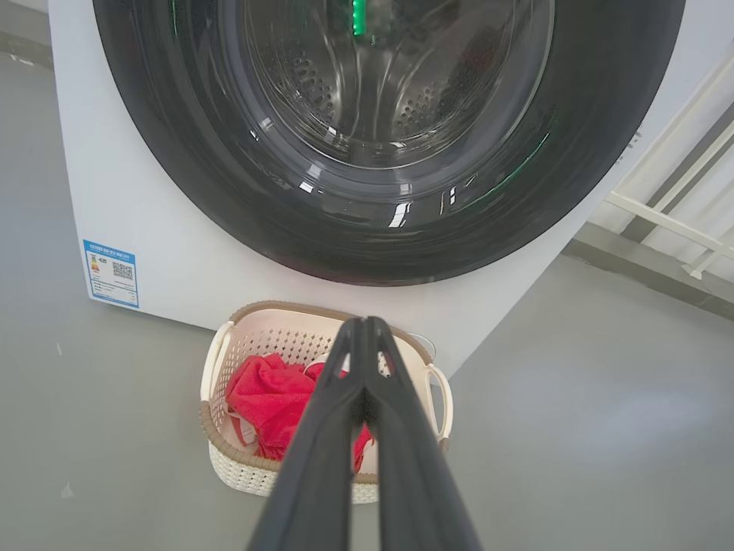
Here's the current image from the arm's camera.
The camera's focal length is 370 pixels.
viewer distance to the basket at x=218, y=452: 38.7 cm.
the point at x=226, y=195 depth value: 42.6 cm.
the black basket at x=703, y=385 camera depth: Can't see any black basket.
